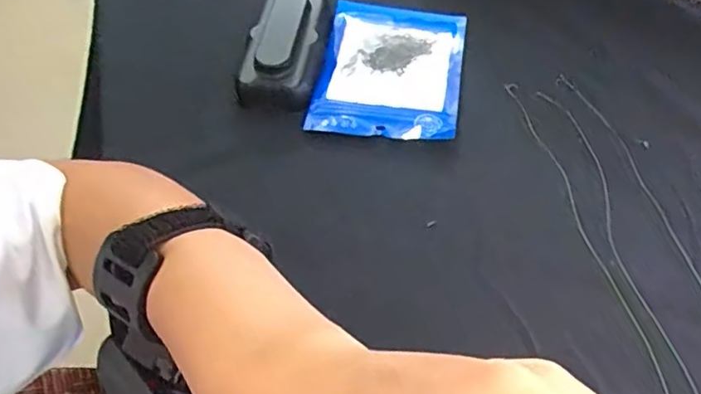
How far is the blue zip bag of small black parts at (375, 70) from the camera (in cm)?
43.5
